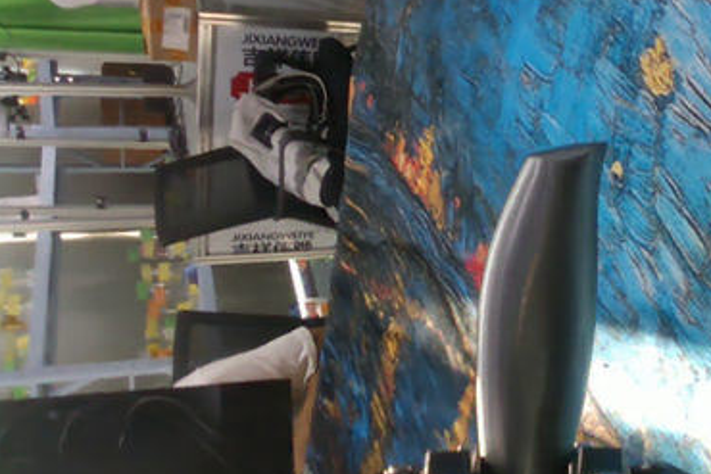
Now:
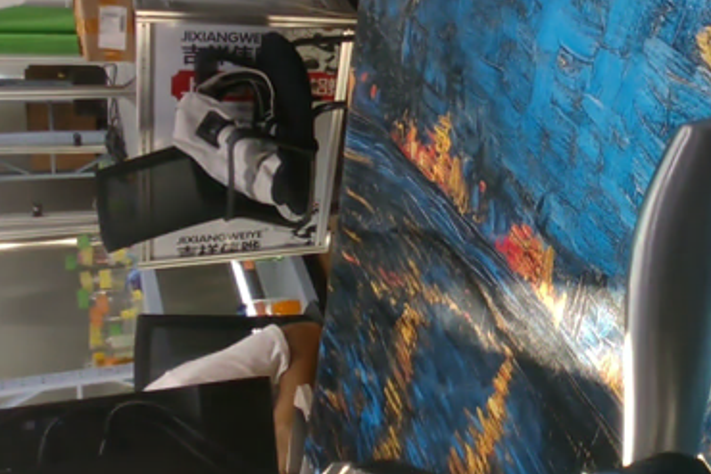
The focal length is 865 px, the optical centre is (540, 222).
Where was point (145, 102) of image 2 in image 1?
[205, 102]
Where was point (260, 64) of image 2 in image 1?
[316, 68]
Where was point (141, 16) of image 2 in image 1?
[203, 18]
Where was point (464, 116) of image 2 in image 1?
[444, 130]
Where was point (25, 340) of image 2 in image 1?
[86, 328]
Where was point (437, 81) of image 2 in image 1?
[423, 93]
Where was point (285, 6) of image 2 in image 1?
[343, 12]
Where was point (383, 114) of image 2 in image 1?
[377, 124]
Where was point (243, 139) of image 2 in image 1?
[294, 141]
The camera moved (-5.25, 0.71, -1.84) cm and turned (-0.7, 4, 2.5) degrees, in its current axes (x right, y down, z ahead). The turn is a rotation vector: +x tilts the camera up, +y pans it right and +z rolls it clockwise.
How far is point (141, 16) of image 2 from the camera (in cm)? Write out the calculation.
Match in image 1: (203, 18)
Lens distortion: small
With the camera's turn undone = (203, 18) rotated by (0.7, -4, -2.5) degrees = (121, 17)
Parallax in x = 121 - 141 = -20 px
Pixels from centre = 121 - 540 = -419 px
Depth = (focal length * move right - pixels from centre * move ahead) / parallax = (865 * (-5.25) - (-419) * (-1.84)) / (-20) = (-4541.25 - 770.96) / (-20) = -5312.21 / (-20) = 265.6 cm
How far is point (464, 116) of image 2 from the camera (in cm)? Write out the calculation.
Match in image 1: (444, 130)
Lens distortion: small
With the camera's turn undone = (444, 130) rotated by (0.7, -4, -2.5) degrees = (378, 124)
Parallax in x = 378 - 464 = -86 px
Pixels from centre = 378 - 540 = -162 px
Depth = (focal length * move right - pixels from centre * move ahead) / parallax = (865 * (-5.25) - (-162) * (-1.84)) / (-86) = (-4541.25 - 298.08) / (-86) = -4839.33 / (-86) = 56.3 cm
